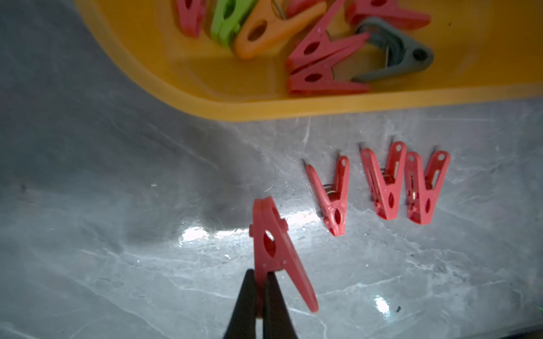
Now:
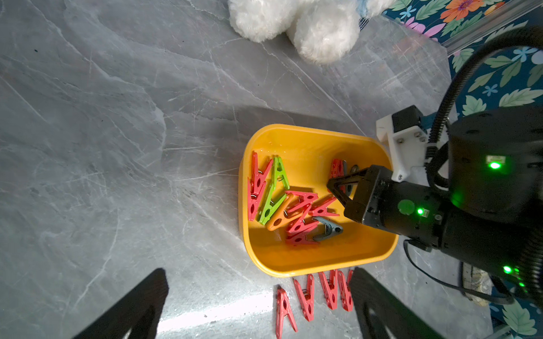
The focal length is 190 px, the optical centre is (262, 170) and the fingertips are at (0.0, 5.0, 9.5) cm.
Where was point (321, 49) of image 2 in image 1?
out of view
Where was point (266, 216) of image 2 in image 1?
[229, 16]
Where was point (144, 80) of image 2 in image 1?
out of view
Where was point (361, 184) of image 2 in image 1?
out of view
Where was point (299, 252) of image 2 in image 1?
[314, 100]
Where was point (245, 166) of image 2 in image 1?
out of view
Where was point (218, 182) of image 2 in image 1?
out of view
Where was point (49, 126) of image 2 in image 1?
out of view
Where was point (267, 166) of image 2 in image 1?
out of view
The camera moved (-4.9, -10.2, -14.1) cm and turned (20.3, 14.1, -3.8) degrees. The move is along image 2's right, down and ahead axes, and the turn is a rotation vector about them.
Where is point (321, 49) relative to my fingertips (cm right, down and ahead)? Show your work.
Same point in image 1: out of view, so can't triangulate
Depth by eye: about 22.5 cm
Right of the camera: about 7.0 cm
Down from the camera: about -13.5 cm
Offset = (right, down, depth) - fingertips = (7.0, -13.5, 22.5) - (0.0, 5.0, 9.5) = (7.0, -18.5, 13.0) cm
Between the fingers? no
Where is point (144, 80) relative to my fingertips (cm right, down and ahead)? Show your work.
Same point in image 1: out of view, so can't triangulate
Depth by eye: about 24.3 cm
Right of the camera: about -15.2 cm
Down from the camera: about -10.8 cm
Offset = (right, down, depth) - fingertips = (-15.2, -10.8, 24.3) - (0.0, 5.0, 9.5) = (-15.2, -15.8, 14.8) cm
Between the fingers? no
